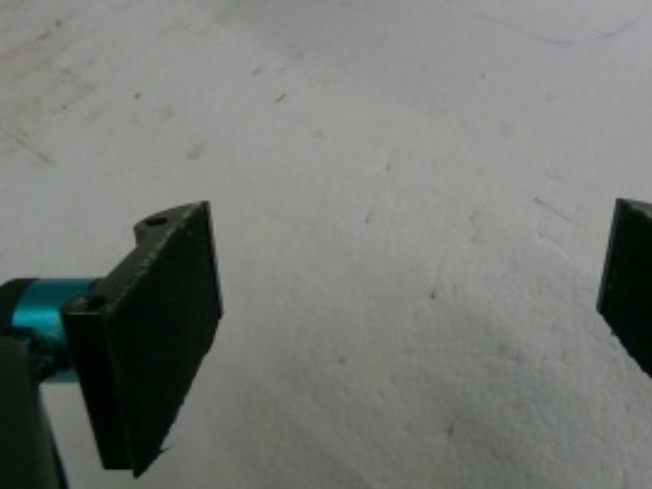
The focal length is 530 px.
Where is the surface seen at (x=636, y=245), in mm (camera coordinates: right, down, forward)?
(56, 0, 90)

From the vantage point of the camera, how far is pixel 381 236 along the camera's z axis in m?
0.14

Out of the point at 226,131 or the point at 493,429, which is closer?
the point at 493,429

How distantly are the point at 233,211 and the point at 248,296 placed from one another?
2.6 cm

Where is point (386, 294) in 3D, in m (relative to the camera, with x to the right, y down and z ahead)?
(0.015, 0.012, 0.129)

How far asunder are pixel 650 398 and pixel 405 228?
7.0cm

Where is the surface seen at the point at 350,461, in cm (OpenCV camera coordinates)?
(0.5, 4.6, 10.9)

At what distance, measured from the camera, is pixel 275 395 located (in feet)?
0.38

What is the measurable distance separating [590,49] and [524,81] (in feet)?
0.10

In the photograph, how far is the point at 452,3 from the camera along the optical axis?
191 millimetres

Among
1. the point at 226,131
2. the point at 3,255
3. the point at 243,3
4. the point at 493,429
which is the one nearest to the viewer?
the point at 493,429

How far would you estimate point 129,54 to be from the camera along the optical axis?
7.08 inches

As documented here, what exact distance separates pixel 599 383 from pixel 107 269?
12.1 centimetres

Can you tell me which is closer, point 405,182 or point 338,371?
point 338,371

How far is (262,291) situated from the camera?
13.1 cm

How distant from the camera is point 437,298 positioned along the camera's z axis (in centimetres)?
12.8

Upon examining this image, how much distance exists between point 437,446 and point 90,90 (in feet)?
0.48

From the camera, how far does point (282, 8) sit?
0.627 ft

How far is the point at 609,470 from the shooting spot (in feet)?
0.34

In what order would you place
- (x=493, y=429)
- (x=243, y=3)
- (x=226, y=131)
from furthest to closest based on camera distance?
(x=243, y=3) > (x=226, y=131) > (x=493, y=429)

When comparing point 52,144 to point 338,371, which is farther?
point 52,144

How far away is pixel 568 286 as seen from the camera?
0.419 ft

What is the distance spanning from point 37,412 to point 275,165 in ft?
0.34
